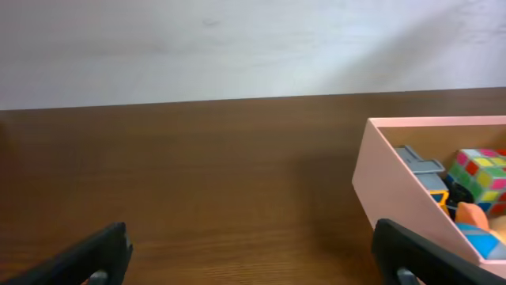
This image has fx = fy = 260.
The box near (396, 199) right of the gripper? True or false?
True
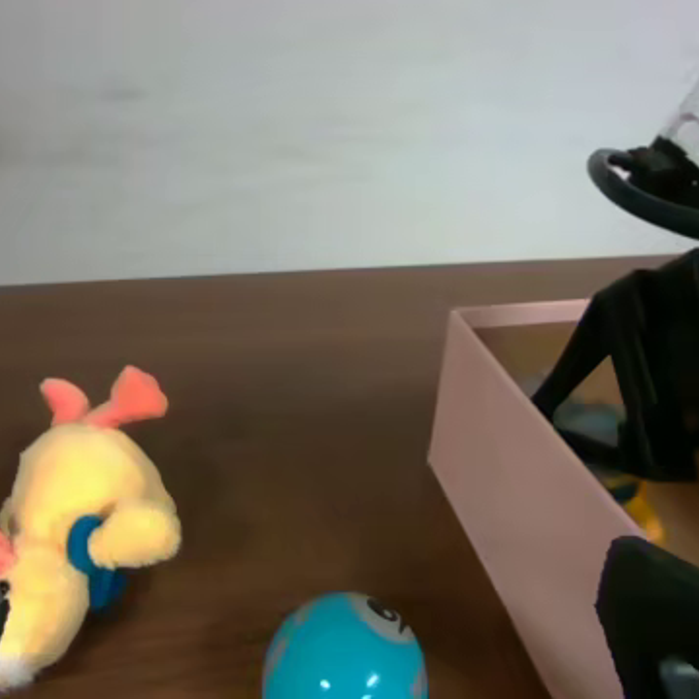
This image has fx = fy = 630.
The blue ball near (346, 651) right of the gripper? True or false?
True
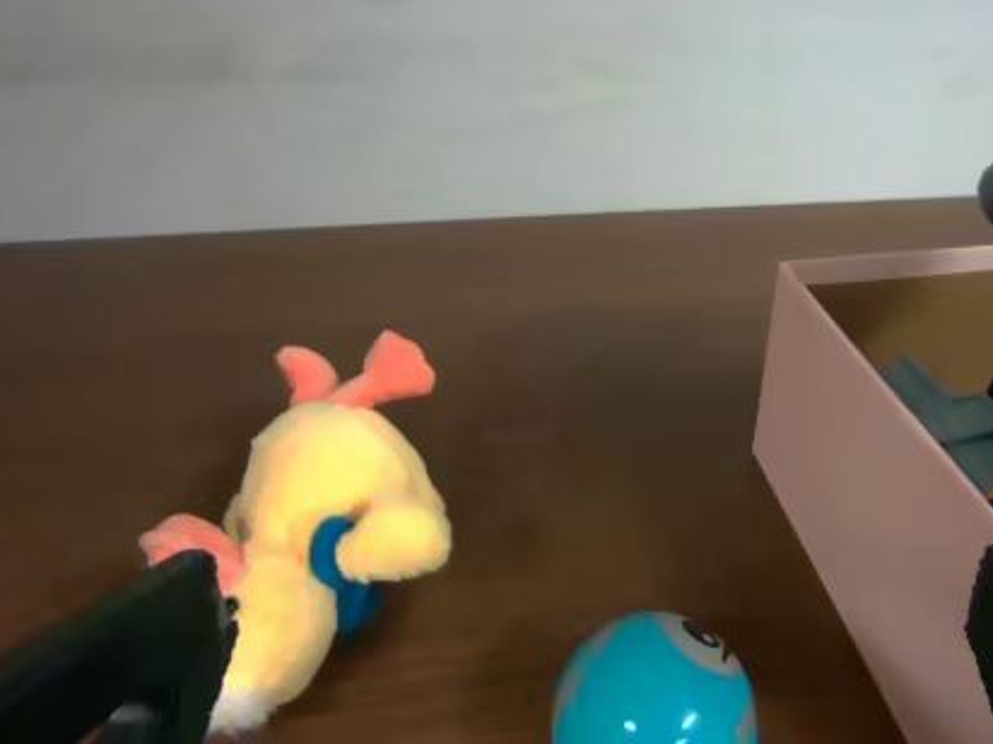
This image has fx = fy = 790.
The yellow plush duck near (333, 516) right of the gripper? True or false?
False
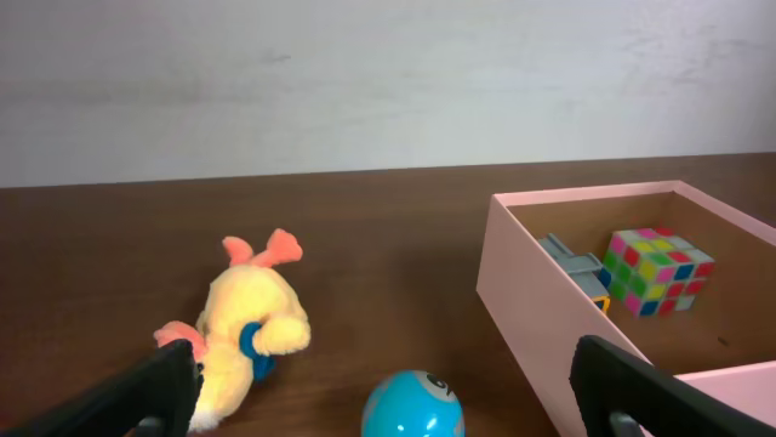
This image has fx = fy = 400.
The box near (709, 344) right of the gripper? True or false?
True
